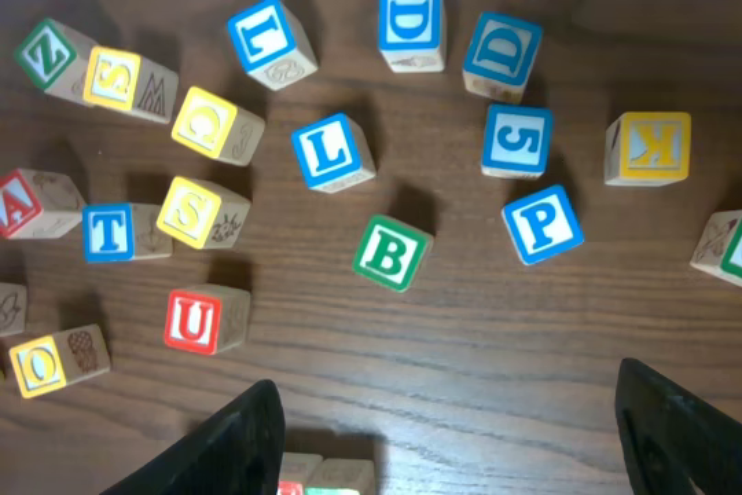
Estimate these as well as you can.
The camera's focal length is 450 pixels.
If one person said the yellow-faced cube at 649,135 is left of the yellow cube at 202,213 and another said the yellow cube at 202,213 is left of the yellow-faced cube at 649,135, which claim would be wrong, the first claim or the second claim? The first claim
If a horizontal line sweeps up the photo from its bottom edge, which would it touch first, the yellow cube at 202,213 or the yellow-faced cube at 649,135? The yellow cube
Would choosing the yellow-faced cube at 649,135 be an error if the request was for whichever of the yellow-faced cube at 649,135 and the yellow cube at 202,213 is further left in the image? Yes
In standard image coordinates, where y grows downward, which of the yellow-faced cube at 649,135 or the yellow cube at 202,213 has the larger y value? The yellow cube
